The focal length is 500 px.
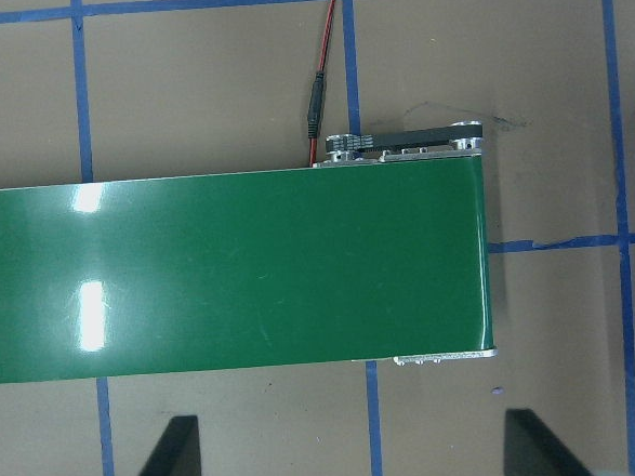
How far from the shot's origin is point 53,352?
1.268 ft

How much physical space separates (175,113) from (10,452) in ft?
1.130

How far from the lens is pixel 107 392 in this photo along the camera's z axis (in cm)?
45.4

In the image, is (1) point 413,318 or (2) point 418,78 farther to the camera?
(2) point 418,78

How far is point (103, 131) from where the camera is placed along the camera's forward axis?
0.447m

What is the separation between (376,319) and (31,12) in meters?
0.407

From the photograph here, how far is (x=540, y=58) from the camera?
0.454 metres

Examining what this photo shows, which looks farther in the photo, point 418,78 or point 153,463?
point 418,78

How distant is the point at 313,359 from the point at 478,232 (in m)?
0.163

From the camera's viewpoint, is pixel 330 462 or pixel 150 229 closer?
pixel 150 229

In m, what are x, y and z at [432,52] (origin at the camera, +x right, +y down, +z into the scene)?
(0.104, -0.168, 0.451)

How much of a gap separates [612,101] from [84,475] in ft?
1.941

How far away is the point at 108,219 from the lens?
1.265ft

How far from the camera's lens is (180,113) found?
0.448 m

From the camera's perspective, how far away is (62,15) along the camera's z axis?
1.458 ft

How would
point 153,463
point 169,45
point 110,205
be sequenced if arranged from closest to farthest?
point 153,463
point 110,205
point 169,45

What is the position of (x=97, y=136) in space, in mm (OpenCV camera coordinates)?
(-197, -91, 447)

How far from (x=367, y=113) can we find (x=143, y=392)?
0.325m

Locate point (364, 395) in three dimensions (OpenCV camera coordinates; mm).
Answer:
(43, 144, 460)

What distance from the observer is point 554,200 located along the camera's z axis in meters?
0.458

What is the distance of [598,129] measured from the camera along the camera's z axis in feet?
1.498

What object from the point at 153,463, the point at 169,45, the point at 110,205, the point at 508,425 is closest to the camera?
the point at 153,463

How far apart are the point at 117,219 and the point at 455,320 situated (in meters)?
0.275
